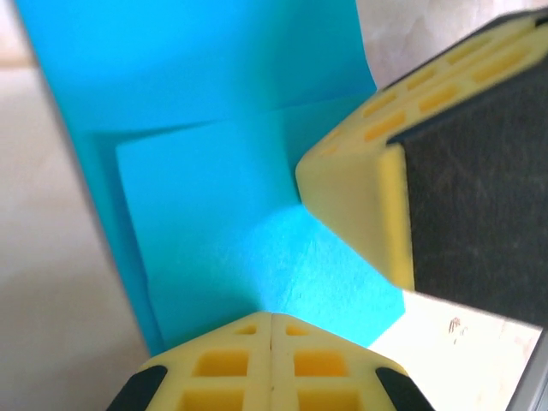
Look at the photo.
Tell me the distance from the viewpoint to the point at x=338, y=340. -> 7.4 cm
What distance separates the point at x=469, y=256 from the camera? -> 5.8 cm
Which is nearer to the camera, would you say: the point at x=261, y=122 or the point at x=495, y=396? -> the point at x=261, y=122
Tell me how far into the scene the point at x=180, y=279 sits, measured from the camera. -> 8.0 cm
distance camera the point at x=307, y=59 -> 9.9 cm
